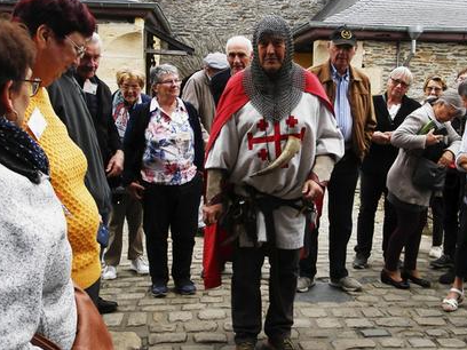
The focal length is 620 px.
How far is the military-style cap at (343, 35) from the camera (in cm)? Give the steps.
Opposite edges: (330, 39), (356, 39)
Physical size ≈ 18.0 cm
Size in pixels = 356 - 330 = 26 px
Distance = focal length · physical size / size in pixels = 620 · 18.0 / 26 = 429.2 cm
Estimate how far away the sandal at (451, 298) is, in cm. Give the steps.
Opposite edges: (452, 287), (452, 312)
Physical size ≈ 16.7 cm
Size in pixels = 312 - 287 = 25 px
Distance = focal length · physical size / size in pixels = 620 · 16.7 / 25 = 414.2 cm
